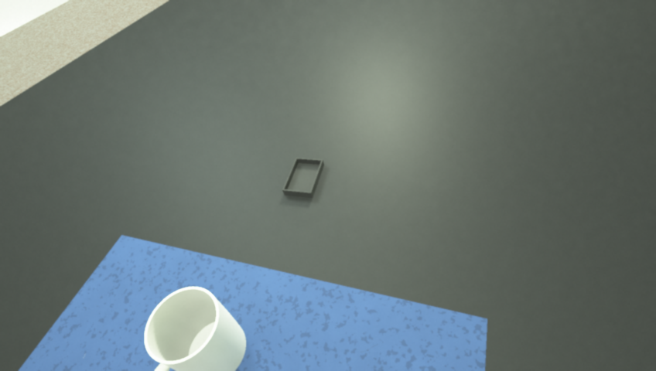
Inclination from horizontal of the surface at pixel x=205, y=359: 89°
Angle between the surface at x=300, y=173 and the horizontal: 0°
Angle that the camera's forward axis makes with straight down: 42°
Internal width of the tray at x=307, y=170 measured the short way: 0.041 meters
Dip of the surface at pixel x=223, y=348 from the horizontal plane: 89°
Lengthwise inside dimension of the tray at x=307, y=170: 0.063 meters
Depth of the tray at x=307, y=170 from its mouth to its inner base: 0.010 meters
